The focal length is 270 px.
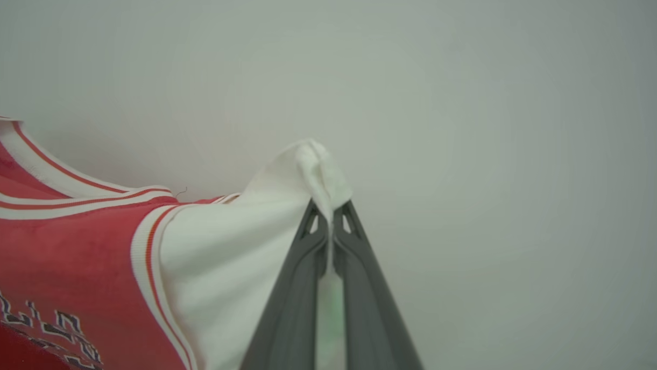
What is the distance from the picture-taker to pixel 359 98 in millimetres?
227

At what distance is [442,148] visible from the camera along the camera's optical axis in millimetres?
236

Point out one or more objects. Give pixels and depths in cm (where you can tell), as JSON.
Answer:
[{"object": "garment", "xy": [70, 262]}, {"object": "pale blank wall", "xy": [494, 127], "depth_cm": 22.9}]

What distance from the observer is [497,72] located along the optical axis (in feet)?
0.71

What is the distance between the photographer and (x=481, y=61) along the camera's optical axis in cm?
21.6

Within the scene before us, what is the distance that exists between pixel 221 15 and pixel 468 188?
0.26m

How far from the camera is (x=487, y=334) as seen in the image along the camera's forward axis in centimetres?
28.8

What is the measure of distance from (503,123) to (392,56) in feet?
0.37

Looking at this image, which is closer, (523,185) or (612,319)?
(523,185)

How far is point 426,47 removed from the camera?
8.45 inches

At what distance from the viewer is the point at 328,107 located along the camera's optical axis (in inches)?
9.01

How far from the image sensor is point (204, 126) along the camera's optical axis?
0.23 metres

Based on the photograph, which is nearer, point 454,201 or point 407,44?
point 407,44

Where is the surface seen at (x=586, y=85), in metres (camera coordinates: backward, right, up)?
(-0.212, 0.218, 0.084)

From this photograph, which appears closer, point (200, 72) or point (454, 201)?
point (200, 72)

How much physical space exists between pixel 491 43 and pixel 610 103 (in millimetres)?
118

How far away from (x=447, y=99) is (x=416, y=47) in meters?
0.05

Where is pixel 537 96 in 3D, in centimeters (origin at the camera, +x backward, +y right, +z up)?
(-22.0, 17.9, 7.6)
